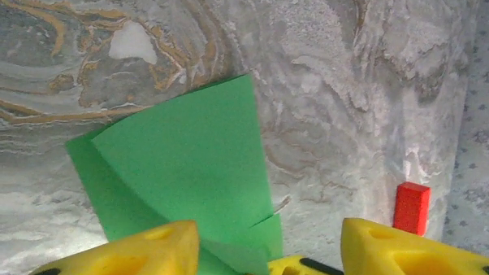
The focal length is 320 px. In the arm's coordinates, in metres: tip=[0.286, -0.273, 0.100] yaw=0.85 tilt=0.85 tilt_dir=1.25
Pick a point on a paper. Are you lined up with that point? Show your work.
Paper: at (183, 159)
Going straight down, the gripper lands at: (139, 172)
Gap right in the image ≈ 0.023 m
Gap up in the image ≈ 0.003 m
Image right, in the arm's axes = (cos(yaw), sin(yaw)) = (cos(0.85), sin(0.85)) = (0.660, 0.751)
Image up, in the arm's axes = (-sin(yaw), cos(yaw)) = (-0.751, 0.660)
Move = gap right × image right + gap up × image up = 0.023 × (0.660, 0.751) + 0.003 × (-0.751, 0.660) = (0.013, 0.019) m
New position = tip + move = (0.286, -0.273) + (0.013, 0.019) = (0.299, -0.254) m
Distance to move = √(0.013² + 0.019²) = 0.023 m
Lined up (within 0.02 m)? 0.023 ≥ 0.02, so no
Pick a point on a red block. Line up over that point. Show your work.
Red block: at (412, 202)
Going straight down, the gripper lands at: (139, 172)
Gap right in the image ≈ 0.314 m
Gap up in the image ≈ -0.107 m
Image right, in the arm's axes = (cos(yaw), sin(yaw)) = (cos(0.85), sin(0.85)) = (0.660, 0.751)
Image up, in the arm's axes = (-sin(yaw), cos(yaw)) = (-0.751, 0.660)
Move = gap right × image right + gap up × image up = 0.314 × (0.660, 0.751) + (-0.107) × (-0.751, 0.660) = (0.288, 0.165) m
New position = tip + move = (0.286, -0.273) + (0.288, 0.165) = (0.574, -0.108) m
Distance to move = √(0.288² + 0.165²) = 0.332 m
Already lined up (within 0.02 m)? 0.332 ≥ 0.02, so no
